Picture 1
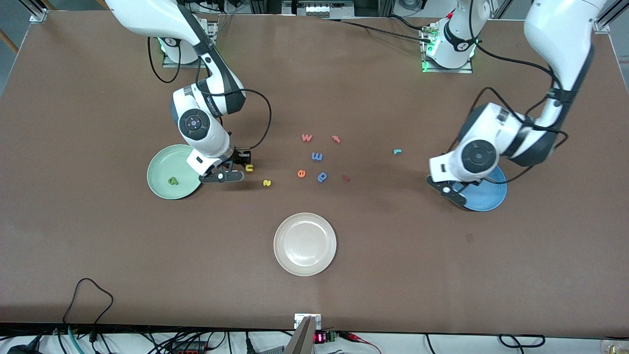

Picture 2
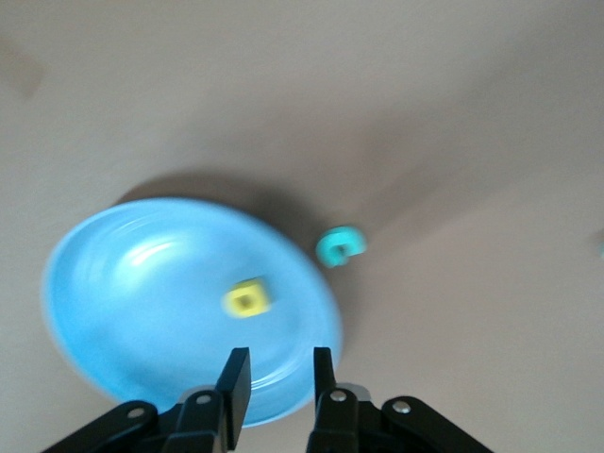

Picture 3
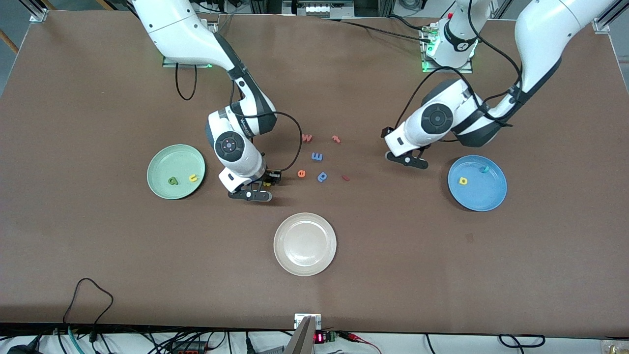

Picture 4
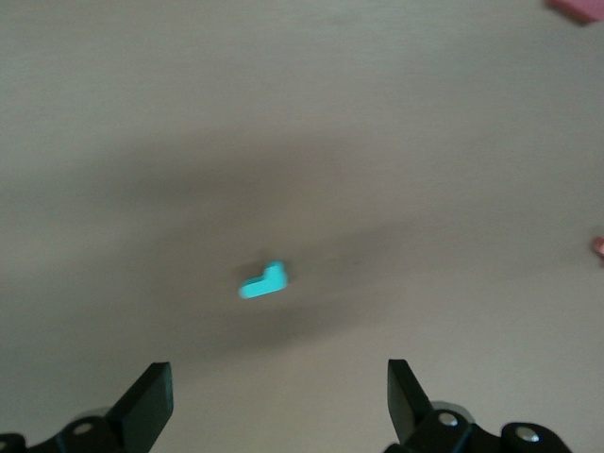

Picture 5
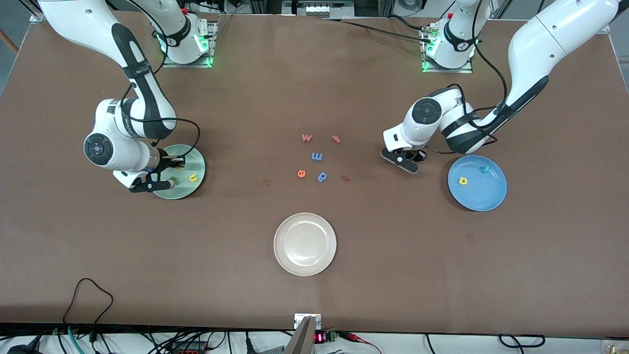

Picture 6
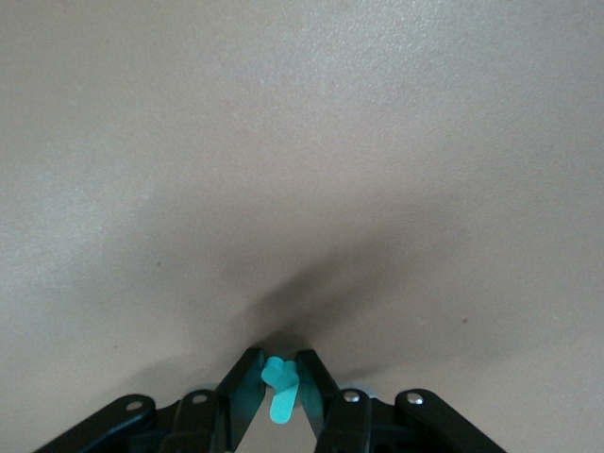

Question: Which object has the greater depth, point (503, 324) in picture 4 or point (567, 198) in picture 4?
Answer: point (503, 324) in picture 4

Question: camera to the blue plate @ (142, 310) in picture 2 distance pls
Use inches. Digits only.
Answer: 10.3

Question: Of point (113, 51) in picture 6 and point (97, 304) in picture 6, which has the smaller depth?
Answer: point (113, 51) in picture 6

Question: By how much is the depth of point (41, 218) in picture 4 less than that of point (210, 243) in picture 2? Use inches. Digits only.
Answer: 1.6

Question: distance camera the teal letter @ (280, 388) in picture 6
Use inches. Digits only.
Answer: 5.0

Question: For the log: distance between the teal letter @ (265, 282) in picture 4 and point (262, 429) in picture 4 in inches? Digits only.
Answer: 5.1

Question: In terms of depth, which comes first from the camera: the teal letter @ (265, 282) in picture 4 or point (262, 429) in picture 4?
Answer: teal letter @ (265, 282) in picture 4

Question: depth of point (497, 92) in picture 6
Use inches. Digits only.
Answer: 5.0

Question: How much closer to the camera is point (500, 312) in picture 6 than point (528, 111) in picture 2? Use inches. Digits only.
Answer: 1.7

